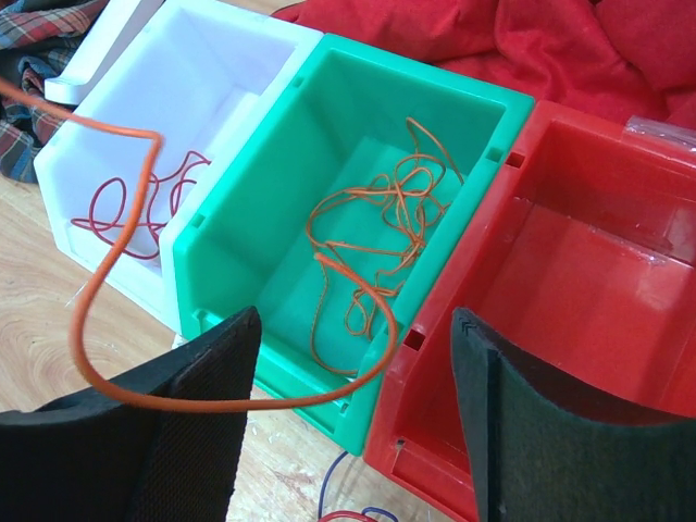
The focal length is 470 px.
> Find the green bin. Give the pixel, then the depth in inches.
x=353, y=120, 11.5 inches
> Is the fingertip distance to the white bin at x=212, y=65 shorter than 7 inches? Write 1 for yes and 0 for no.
0
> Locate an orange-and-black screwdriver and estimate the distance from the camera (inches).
not visible
